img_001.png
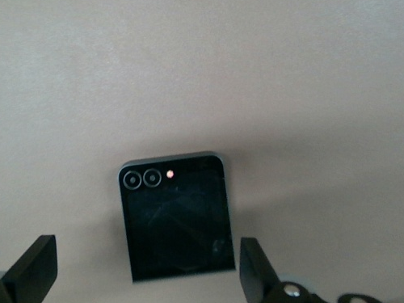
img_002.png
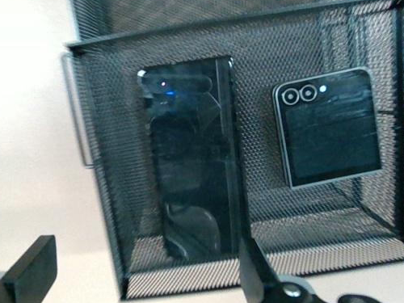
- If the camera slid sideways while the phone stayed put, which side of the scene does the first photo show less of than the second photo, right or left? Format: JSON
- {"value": "left"}
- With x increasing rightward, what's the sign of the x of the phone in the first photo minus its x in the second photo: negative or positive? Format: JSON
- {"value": "negative"}
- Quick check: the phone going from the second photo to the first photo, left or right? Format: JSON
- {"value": "left"}
